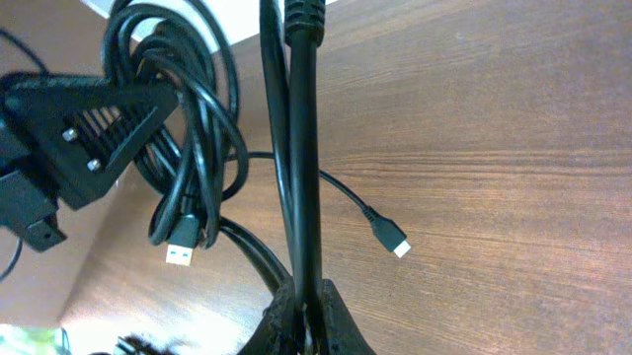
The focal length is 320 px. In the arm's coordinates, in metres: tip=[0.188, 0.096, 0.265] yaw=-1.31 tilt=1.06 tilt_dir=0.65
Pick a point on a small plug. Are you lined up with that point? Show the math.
Small plug: at (183, 241)
Spot straight below the gripper: (482, 338)
Offset right in the picture ≈ -0.107 m
Offset up in the picture ≈ 0.042 m
Picture right, in the arm's axes = (cos(yaw), sin(yaw)) = (cos(-1.31), sin(-1.31)) = (0.258, -0.966)
Picture up, in the arm's axes = (-sin(yaw), cos(yaw)) = (0.966, 0.258)
Move = offset right × picture right + offset up × picture up = -0.107 × (0.258, -0.966) + 0.042 × (0.966, 0.258) = (0.013, 0.114) m
New position = tip + move = (0.188, 0.096) + (0.013, 0.114) = (0.201, 0.210) m
Length of the move = √(0.013² + 0.114²) = 0.115 m
Lined up (within 0.02 m)? 0.115 ≥ 0.02, so no
